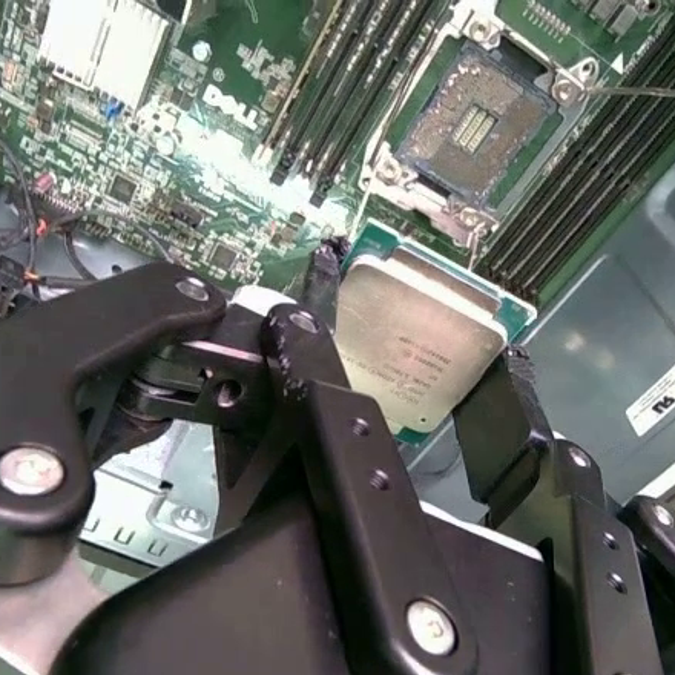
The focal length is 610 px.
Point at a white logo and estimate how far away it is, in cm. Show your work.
Location: (214, 98)
Edges: (205, 92), (257, 122)
Span in pixels = √((257 - 205)² + (122 - 92)²) = 60 px
Actual span ≈ 2.6 cm
Depth = focal length · actual span / span in pixels = 610 · 2.6 / 60 = 26.4 cm
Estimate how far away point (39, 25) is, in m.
0.257
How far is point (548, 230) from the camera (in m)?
0.309
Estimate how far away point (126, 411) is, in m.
0.100
